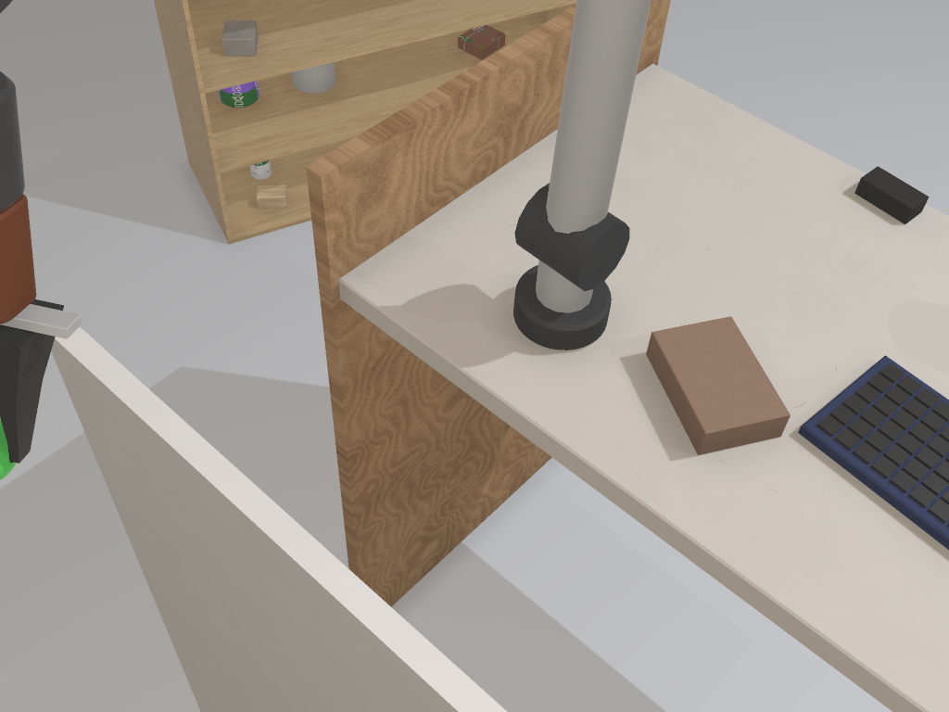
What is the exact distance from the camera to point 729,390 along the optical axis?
91.9 centimetres

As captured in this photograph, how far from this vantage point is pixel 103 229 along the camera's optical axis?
7.144 ft

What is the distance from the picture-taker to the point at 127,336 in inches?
78.32

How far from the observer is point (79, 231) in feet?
7.123

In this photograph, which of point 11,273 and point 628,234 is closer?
point 11,273

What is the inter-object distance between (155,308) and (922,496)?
155.1 cm

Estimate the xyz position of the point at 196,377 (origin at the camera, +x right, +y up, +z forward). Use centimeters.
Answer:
(-51.5, -4.0, 193.2)

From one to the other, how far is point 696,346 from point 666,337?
0.028 metres

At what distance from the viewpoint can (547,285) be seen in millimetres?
953

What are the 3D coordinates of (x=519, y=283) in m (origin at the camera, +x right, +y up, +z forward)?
(0.043, 0.069, 0.995)

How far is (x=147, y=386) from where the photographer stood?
6.281 feet

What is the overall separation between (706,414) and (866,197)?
40.1cm

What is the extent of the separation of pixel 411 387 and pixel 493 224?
0.276m

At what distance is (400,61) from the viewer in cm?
227.5

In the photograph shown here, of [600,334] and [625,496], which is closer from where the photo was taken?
[625,496]

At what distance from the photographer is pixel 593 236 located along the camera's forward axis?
0.887 meters

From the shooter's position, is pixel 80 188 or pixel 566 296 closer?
pixel 566 296

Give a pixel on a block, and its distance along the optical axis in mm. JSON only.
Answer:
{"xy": [892, 195], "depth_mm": 1117}
